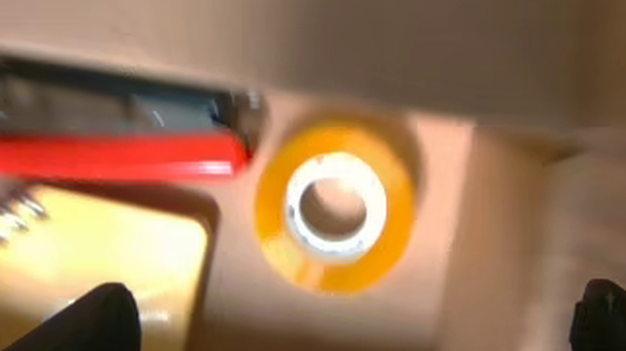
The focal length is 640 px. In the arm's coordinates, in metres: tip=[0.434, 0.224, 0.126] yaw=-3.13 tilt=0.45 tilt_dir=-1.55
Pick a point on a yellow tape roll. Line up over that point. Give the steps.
Yellow tape roll: at (338, 205)
Going straight down, the gripper lands at: (351, 203)
Gap right in the picture ≈ -0.005 m
Gap up in the picture ≈ -0.001 m
Picture right, in the arm's axes = (cos(yaw), sin(yaw)) = (cos(-3.13), sin(-3.13)) = (-1.000, -0.012)
Picture up, in the arm's axes = (-sin(yaw), cos(yaw)) = (0.012, -1.000)
Move = gap right × picture right + gap up × picture up = -0.005 × (-1.000, -0.012) + (-0.001) × (0.012, -1.000) = (0.005, 0.001) m
Goal = tip + move = (0.434, 0.224) + (0.005, 0.001) = (0.439, 0.225) m
Length of the move = √(0.005² + 0.001²) = 0.005 m
Lined up before the move (within 0.02 m)? 0.005 < 0.02, so yes
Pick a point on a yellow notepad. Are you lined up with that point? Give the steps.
Yellow notepad: at (114, 248)
Going straight down, the gripper lands at: (351, 203)
Gap right in the picture ≈ -0.084 m
Gap up in the picture ≈ -0.016 m
Picture right, in the arm's axes = (cos(yaw), sin(yaw)) = (cos(-3.13), sin(-3.13)) = (-1.000, -0.012)
Picture up, in the arm's axes = (-sin(yaw), cos(yaw)) = (0.012, -1.000)
Move = gap right × picture right + gap up × picture up = -0.084 × (-1.000, -0.012) + (-0.016) × (0.012, -1.000) = (0.084, 0.017) m
Goal = tip + move = (0.434, 0.224) + (0.084, 0.017) = (0.518, 0.241) m
Length of the move = √(0.084² + 0.017²) = 0.086 m
Lined up (within 0.02 m)? 0.086 ≥ 0.02, so no
